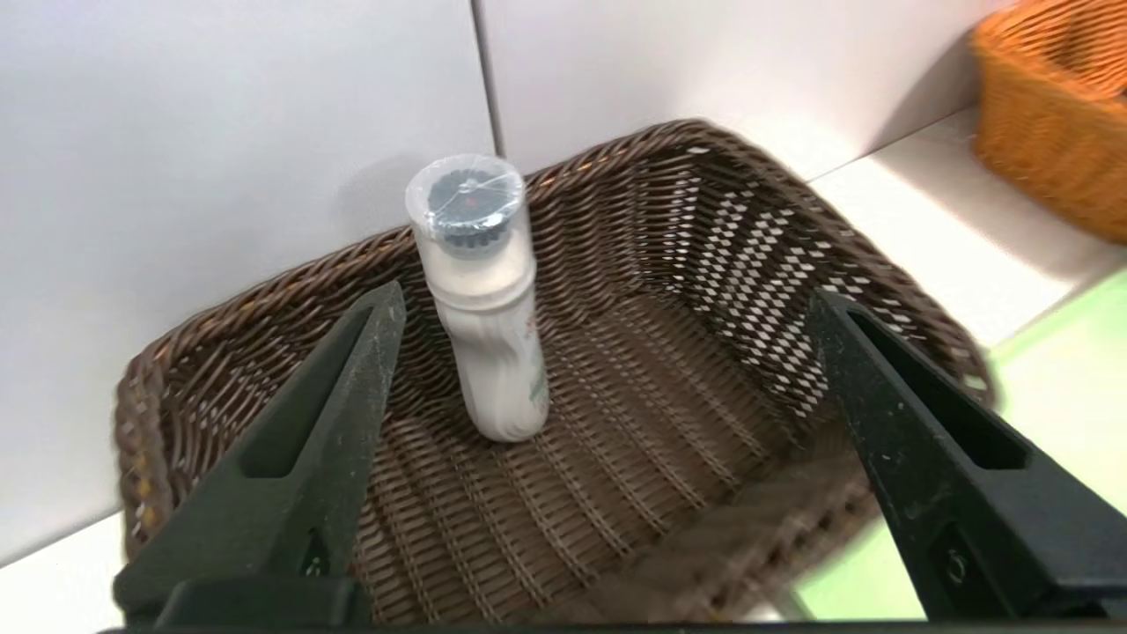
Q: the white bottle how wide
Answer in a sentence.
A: Side to side, the width of the white bottle is about 0.037 m.
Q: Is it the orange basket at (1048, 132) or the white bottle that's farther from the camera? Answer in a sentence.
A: In terms of distance to the camera, between the orange basket at (1048, 132) and the white bottle the larger belongs to the orange basket.
